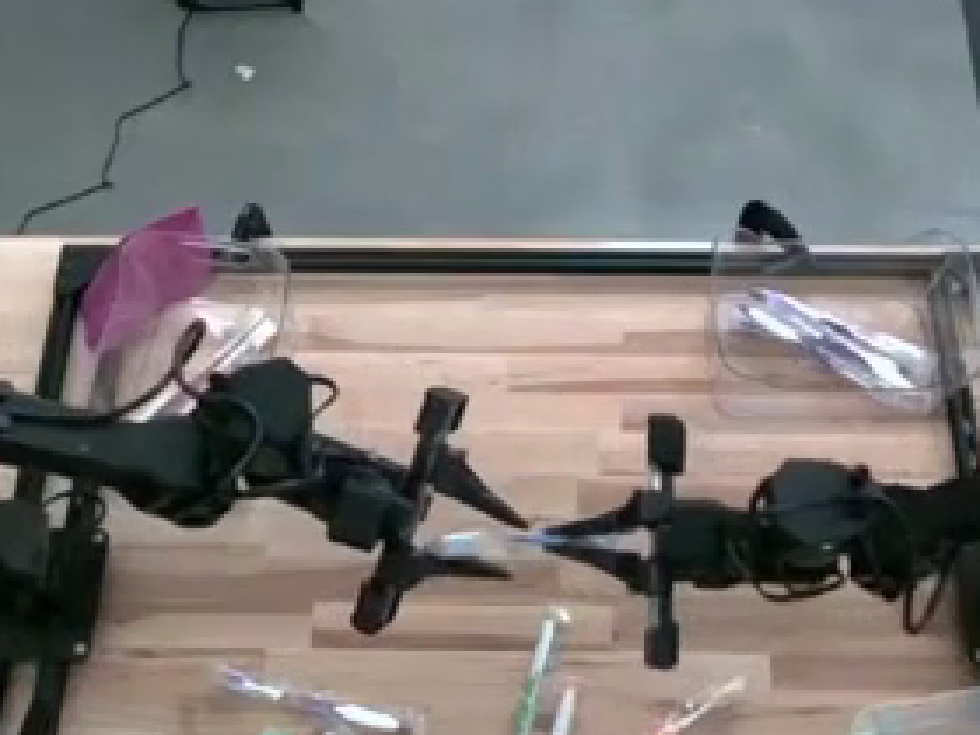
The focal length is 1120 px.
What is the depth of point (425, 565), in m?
0.79
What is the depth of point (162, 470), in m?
0.78
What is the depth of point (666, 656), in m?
0.79
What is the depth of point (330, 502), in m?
0.79
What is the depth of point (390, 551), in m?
0.79
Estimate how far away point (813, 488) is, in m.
0.75
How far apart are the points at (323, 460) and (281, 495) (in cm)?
4.3
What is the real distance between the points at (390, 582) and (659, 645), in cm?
19.7
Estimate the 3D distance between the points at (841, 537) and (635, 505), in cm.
15.2
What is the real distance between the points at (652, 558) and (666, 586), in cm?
2.3
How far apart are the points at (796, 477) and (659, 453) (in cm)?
11.0
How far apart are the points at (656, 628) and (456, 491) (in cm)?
17.2
